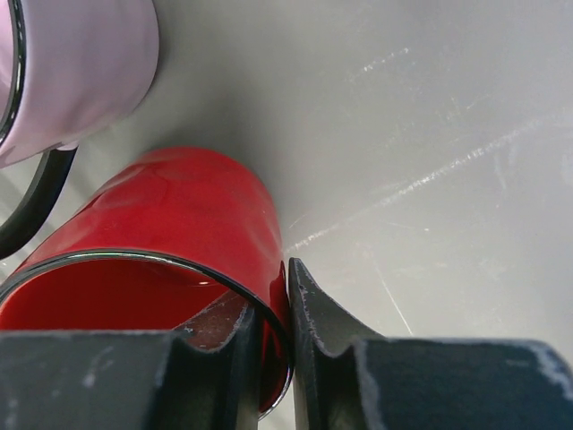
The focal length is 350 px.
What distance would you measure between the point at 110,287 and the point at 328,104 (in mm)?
118

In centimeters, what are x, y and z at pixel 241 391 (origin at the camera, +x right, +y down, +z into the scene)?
(-0.8, 3.2, 6.5)

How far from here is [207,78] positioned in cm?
15.6

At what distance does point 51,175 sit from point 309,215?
116 mm

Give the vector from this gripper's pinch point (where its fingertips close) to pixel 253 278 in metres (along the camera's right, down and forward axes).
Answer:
(-0.005, -0.004, -0.053)

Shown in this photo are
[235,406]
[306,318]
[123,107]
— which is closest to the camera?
[235,406]

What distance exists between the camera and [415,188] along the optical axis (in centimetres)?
17.1

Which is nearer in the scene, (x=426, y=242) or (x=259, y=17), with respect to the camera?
(x=259, y=17)

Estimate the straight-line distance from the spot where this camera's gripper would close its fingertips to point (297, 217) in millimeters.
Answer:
38

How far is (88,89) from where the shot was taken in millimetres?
106

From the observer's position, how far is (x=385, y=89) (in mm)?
154

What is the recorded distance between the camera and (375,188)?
6.76 inches

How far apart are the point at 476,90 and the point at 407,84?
0.030 m

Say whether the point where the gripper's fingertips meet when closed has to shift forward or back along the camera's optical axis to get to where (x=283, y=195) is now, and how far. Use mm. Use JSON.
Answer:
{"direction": "forward", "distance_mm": 27}

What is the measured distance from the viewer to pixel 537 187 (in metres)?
0.167

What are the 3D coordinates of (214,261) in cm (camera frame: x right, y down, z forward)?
(-1.8, 1.1, 8.8)

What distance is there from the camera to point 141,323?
138mm

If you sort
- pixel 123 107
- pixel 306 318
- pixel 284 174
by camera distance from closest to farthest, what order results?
1. pixel 306 318
2. pixel 123 107
3. pixel 284 174

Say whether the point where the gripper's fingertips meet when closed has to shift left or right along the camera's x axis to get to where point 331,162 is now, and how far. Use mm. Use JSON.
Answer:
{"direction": "right", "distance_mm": 25}

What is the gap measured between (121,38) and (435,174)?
0.142 metres

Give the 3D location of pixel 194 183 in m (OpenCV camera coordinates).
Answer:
(-0.030, -0.012, 0.116)

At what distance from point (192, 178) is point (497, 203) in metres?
0.146

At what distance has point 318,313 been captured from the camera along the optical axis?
88 millimetres

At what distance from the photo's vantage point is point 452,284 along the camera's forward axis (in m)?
0.191

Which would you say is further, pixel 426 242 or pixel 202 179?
pixel 426 242

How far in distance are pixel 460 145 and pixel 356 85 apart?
56 mm

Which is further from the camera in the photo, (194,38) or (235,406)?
(194,38)
